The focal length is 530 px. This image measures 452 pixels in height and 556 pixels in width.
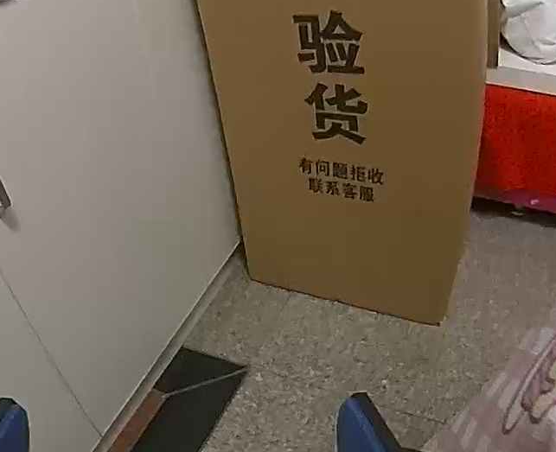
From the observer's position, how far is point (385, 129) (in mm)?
832

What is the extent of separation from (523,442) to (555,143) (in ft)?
3.633

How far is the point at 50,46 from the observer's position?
576 millimetres

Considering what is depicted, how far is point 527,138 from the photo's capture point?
3.605ft

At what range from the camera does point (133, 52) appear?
0.722 metres

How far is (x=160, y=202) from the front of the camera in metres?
0.853

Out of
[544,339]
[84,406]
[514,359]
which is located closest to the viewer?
[544,339]

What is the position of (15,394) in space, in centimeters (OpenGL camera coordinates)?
(-33.8, -22.0, -61.0)

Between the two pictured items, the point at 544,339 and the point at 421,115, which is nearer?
the point at 544,339

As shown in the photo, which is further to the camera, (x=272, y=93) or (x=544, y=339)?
(x=272, y=93)

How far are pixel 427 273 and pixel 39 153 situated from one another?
27.82 inches

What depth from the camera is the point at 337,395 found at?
93.4 cm

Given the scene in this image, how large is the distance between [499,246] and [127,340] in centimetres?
86.5

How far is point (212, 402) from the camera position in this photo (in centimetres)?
94.1

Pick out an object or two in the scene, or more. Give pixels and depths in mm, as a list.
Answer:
- tall cardboard box (343,79): 802 mm

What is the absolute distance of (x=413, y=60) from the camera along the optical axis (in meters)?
0.741

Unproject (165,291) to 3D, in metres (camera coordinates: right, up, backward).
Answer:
(-0.197, -0.116, -0.924)

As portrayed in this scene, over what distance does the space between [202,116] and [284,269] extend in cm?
37.0
